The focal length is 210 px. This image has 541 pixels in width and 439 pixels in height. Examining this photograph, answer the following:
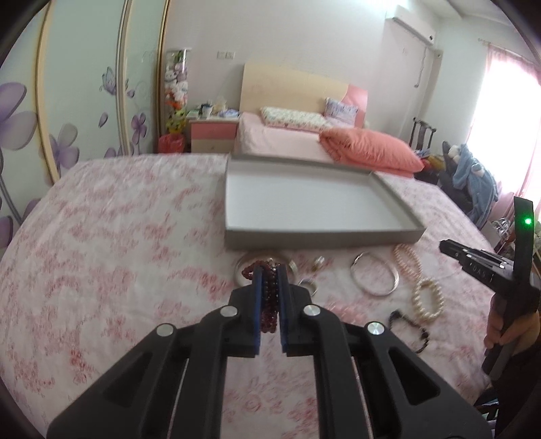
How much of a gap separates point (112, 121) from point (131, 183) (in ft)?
3.925

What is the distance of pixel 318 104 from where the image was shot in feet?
6.700

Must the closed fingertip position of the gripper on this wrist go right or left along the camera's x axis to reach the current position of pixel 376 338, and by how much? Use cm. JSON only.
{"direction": "right", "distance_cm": 3.7}

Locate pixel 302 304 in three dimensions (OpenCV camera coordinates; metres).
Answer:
(0.014, 0.035, 0.081)

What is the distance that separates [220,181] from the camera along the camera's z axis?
0.360 metres

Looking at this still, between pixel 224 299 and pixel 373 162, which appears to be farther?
pixel 373 162

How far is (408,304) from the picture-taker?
0.210 meters

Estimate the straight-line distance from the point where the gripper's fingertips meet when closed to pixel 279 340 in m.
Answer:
0.085

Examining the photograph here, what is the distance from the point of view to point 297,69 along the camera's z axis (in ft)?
5.959

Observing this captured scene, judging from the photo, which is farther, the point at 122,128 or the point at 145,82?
the point at 145,82

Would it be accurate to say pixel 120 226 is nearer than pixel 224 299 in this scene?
No

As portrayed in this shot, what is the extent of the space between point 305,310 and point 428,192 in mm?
679

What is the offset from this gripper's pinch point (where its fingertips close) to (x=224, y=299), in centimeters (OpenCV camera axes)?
(-4.5, 4.3, 6.3)

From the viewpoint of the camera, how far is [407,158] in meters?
1.217

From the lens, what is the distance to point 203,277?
0.683 ft

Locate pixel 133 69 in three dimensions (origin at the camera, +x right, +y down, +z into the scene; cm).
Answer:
(-104.0, -115.1, 99.7)

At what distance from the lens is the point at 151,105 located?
158.5cm

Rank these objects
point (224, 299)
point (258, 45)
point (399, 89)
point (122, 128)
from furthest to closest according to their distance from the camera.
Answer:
point (399, 89) > point (258, 45) > point (122, 128) > point (224, 299)

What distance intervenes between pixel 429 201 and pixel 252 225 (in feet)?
1.730

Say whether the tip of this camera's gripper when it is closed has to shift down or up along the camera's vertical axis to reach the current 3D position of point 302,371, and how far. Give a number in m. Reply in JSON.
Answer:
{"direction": "down", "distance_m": 0.098}

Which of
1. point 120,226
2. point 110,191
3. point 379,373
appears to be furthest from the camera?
point 110,191

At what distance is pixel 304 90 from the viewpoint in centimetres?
192.6

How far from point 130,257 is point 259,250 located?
0.528 feet

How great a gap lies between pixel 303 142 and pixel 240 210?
141.9cm

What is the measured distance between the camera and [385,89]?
6.684 ft

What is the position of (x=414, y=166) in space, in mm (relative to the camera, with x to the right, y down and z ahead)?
(1071, -403, 1235)

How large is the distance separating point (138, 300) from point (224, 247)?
0.121 meters
